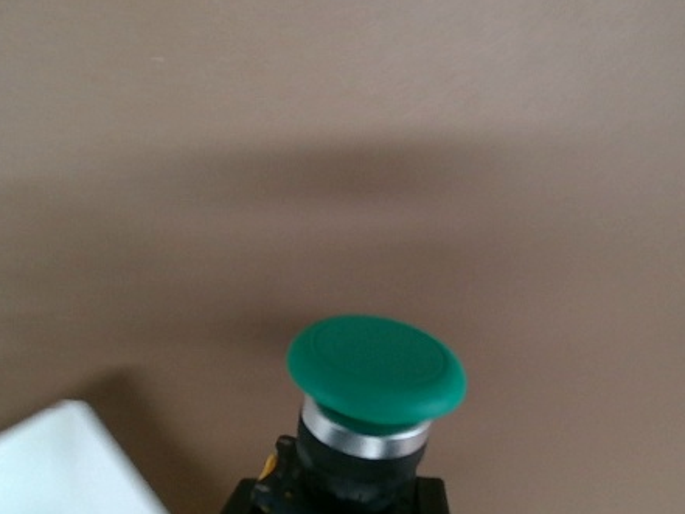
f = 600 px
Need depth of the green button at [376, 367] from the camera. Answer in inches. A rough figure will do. approx. 5 inches
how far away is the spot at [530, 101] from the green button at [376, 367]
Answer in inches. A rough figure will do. approx. 9 inches
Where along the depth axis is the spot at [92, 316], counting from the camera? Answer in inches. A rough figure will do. approx. 15 inches
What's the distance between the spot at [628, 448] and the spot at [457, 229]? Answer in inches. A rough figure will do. approx. 7 inches
